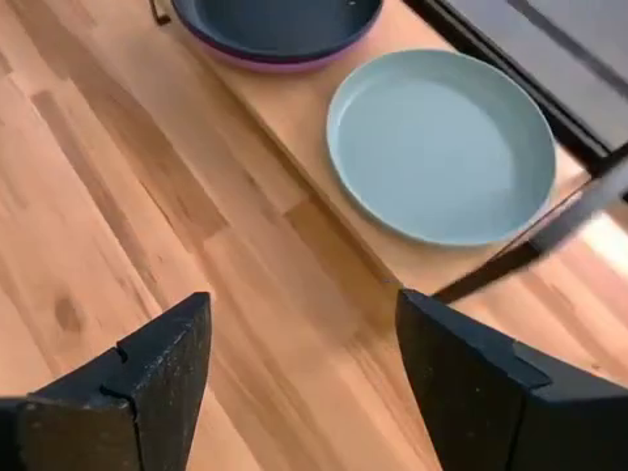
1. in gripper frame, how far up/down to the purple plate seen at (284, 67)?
up: 6.4 cm
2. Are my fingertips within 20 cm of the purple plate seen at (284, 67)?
no
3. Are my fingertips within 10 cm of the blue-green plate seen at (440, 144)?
no
